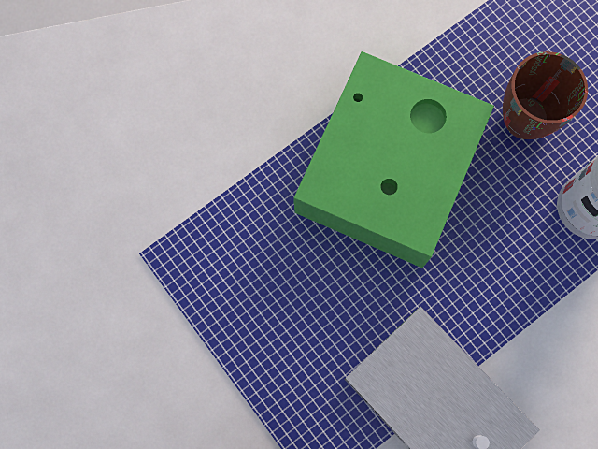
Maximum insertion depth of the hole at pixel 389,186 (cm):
1.6
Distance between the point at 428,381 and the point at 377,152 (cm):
21.2
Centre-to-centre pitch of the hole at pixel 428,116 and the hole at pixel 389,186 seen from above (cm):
7.7
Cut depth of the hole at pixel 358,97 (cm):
1.5
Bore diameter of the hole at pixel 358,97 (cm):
0.9
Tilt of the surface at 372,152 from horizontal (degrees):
0
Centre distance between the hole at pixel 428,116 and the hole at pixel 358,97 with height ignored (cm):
6.7
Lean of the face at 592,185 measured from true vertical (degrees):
0
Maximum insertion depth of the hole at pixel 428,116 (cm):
1.1
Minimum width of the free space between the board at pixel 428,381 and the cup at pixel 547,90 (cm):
19.0
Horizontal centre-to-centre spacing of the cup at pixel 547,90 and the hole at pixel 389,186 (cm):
16.7
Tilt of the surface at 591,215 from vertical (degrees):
0
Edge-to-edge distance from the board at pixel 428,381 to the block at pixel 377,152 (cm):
3.9
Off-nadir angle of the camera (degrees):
13
